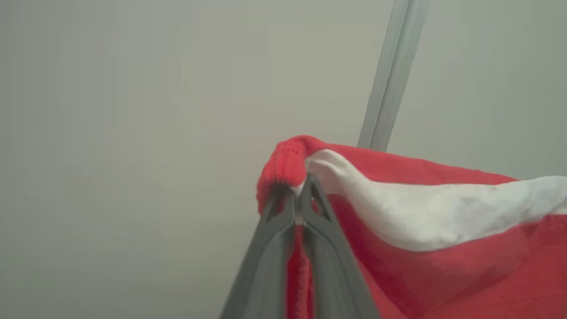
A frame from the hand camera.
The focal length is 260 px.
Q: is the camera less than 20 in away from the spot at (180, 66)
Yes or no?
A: yes
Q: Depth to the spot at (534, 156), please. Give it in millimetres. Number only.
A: 508
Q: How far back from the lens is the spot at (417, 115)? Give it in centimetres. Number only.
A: 43.6
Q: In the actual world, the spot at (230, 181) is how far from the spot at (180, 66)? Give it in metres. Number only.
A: 0.181
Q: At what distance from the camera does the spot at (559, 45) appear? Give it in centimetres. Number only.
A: 42.5
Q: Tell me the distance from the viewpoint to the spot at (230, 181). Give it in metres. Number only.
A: 0.429
